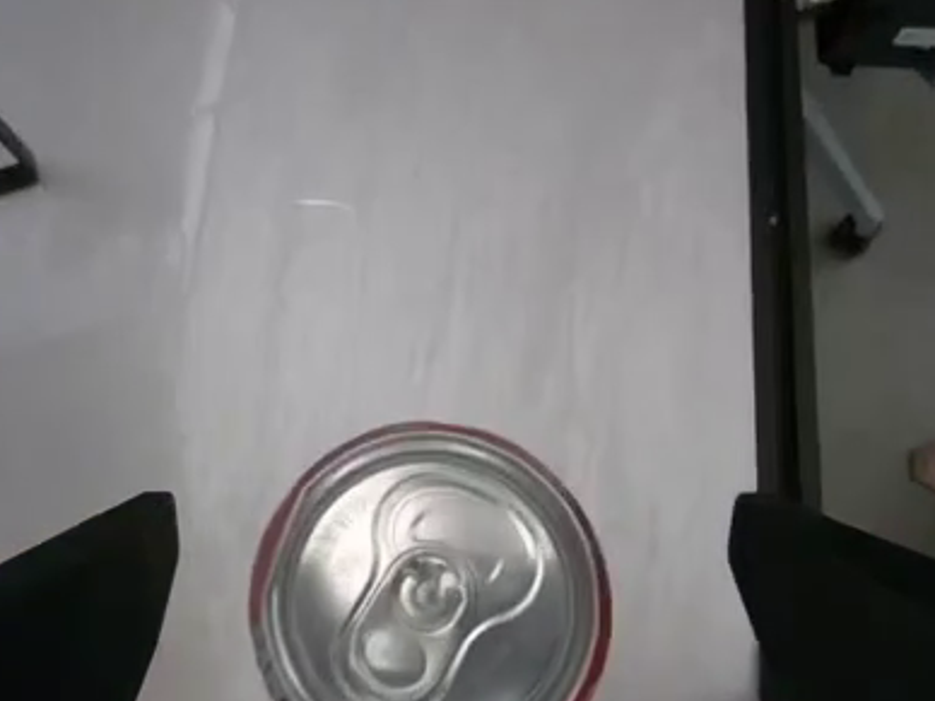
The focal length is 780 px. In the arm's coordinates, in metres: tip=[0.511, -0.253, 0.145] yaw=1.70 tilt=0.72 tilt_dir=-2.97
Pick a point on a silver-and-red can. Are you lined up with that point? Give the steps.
Silver-and-red can: pixel (430, 586)
Going straight down, the gripper lands at: (430, 613)
Error right in the picture: about 0.000 m
Error up in the picture: about 0.008 m
Picture right, in the arm's axes = (cos(yaw), sin(yaw)) = (cos(1.70), sin(1.70)) = (-0.129, 0.992)
Picture up, in the arm's axes = (-sin(yaw), cos(yaw)) = (-0.992, -0.129)
Move = error right * picture right + error up * picture up = 0.000 * (-0.129, 0.992) + 0.008 * (-0.992, -0.129) = (-0.008, -0.001) m
Goal = tip + move = (0.511, -0.253) + (-0.008, -0.001) = (0.503, -0.254) m
Length of the move = sqrt((-0.008)^2 + (-0.001)^2) = 0.008 m
Lined up (within 0.02 m)? 0.008 < 0.02, so yes
